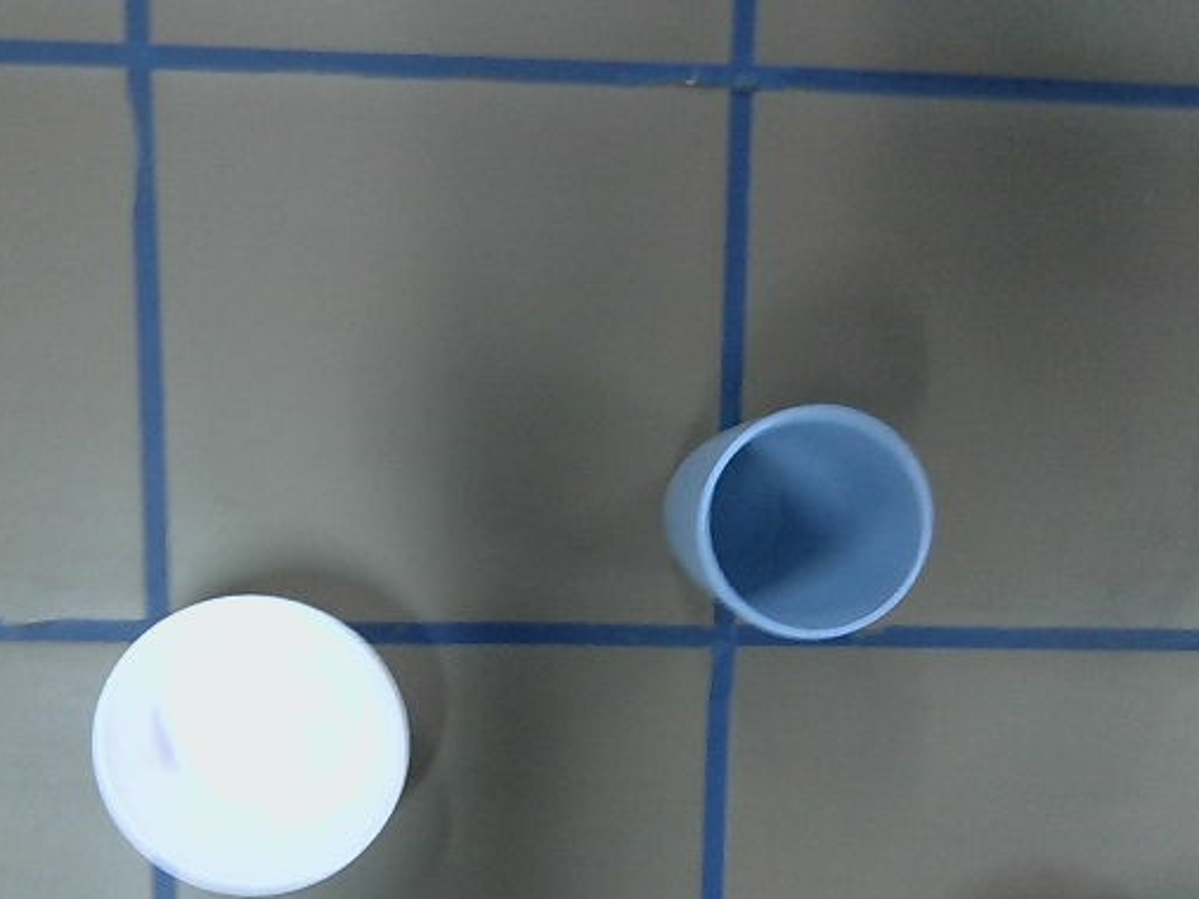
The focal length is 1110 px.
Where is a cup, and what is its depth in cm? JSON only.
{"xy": [800, 514], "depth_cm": 44.3}
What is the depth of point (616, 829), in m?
0.469
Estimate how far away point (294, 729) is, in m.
0.444
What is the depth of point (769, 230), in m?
0.434
